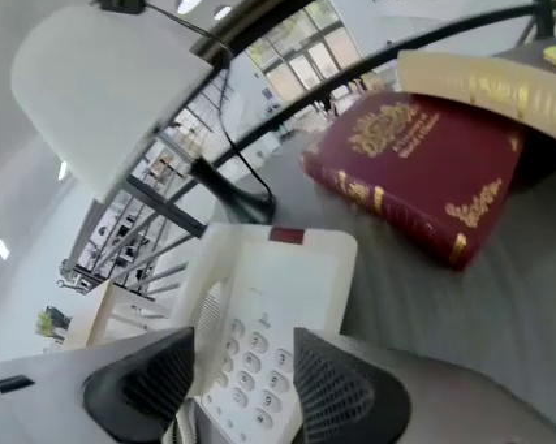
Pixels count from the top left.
- Note to self: check how much farther the point at (291, 76) is from the camera than the point at (293, 224). A rough figure will do. Reply in plain English.
- 246in more distance.
- Note to self: check how much farther the point at (366, 238) is from the camera than the point at (395, 195). A rough figure will do. Reply in plain English.
- 1in more distance.
- Note to self: check how much farther the point at (380, 220) is from the camera than the point at (408, 271). A rough figure will do. Reply in plain English.
- 2in more distance.
- Depth reading at the point at (199, 63)? A rough figure will do. Reply in plain English.
- 6in or so.
